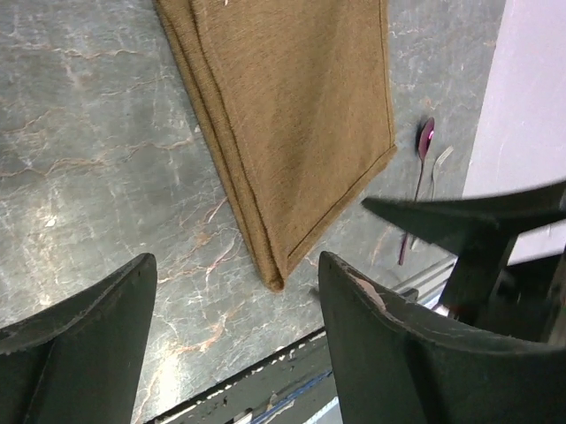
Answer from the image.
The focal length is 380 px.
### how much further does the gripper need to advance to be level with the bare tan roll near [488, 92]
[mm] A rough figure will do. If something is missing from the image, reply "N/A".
N/A

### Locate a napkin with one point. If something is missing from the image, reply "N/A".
[302, 106]

